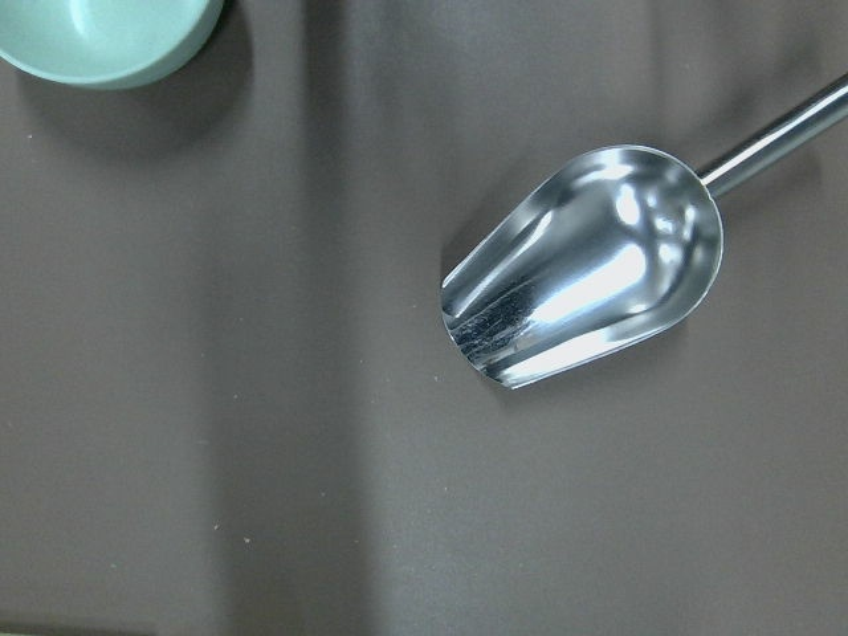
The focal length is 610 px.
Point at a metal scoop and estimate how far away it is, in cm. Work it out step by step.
Location: (607, 255)
Edges: (625, 146), (690, 310)
Apparent size = √((690 − 625)² + (310 − 146)²) = 176 px
True size ≈ 8.9 cm
Distance = focal length × true size ÷ apparent size = 610 × 8.9 ÷ 176 = 30.8 cm
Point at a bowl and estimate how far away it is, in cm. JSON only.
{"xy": [77, 43], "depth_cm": 33.5}
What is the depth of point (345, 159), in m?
0.347
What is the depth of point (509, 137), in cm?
34.5
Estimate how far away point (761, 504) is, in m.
0.348
